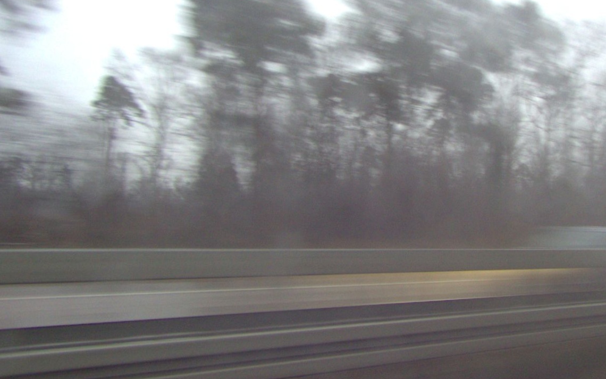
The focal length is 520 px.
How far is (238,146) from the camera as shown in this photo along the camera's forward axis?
3387 cm

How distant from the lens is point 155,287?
136 inches

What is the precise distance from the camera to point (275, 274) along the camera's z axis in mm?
3655

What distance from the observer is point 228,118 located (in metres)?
33.2

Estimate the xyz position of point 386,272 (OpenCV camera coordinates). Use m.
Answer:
(0.65, 0.62, 3.98)

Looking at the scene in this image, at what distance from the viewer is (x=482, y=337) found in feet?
13.3

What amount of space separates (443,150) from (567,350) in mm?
35774

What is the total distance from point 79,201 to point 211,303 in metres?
27.6

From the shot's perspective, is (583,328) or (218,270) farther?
(583,328)

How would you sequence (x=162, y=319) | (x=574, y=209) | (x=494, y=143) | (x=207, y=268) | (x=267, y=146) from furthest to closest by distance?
(x=574, y=209)
(x=494, y=143)
(x=267, y=146)
(x=162, y=319)
(x=207, y=268)

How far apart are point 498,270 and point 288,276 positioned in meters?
2.00

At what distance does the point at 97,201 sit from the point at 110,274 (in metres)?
28.3

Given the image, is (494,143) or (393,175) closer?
(494,143)

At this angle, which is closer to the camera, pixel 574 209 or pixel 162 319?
pixel 162 319

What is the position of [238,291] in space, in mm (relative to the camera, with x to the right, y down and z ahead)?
(-424, 659, 3573)

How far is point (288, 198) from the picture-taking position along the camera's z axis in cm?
3150

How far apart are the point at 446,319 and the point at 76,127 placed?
28.0 metres

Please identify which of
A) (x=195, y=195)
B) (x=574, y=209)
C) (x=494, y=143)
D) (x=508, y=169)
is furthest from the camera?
(x=574, y=209)

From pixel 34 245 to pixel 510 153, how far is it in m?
42.7

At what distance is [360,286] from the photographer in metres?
4.06

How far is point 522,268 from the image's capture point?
15.2ft

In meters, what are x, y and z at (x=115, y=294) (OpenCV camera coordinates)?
(-1.12, 0.61, 3.30)

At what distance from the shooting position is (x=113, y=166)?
95.7 ft
